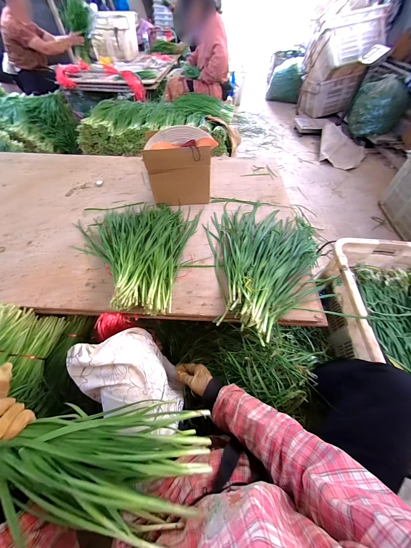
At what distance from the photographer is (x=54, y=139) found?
5.370ft

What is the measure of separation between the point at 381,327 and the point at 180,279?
0.671 m

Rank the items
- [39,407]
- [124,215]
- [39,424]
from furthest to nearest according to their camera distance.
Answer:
[124,215], [39,407], [39,424]

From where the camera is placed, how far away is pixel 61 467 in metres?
0.242

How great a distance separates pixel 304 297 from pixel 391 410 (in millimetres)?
288

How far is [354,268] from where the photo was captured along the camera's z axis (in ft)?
2.693

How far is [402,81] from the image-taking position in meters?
1.688

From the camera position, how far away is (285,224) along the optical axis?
752mm

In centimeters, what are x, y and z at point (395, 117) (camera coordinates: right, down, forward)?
(173.4, -142.1, 178.3)

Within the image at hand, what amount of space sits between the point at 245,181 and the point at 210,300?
0.630 metres

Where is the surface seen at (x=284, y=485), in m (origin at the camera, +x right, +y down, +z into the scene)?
(0.127, 0.340, 0.314)

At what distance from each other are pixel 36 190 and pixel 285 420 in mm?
1214

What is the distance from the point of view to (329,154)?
5.754 ft

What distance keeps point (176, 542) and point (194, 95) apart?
7.413 feet

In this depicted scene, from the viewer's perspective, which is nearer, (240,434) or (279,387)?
(240,434)

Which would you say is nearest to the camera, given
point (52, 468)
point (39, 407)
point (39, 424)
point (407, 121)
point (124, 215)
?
point (52, 468)

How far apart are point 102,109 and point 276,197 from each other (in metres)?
1.476

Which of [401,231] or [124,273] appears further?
[401,231]

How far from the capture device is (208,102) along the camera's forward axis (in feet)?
5.121

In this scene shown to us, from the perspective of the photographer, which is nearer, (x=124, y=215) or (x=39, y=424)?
(x=39, y=424)

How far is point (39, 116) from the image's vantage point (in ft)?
5.234

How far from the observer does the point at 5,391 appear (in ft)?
0.924

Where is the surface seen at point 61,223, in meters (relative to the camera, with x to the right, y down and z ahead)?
(-0.551, -0.193, 0.749)
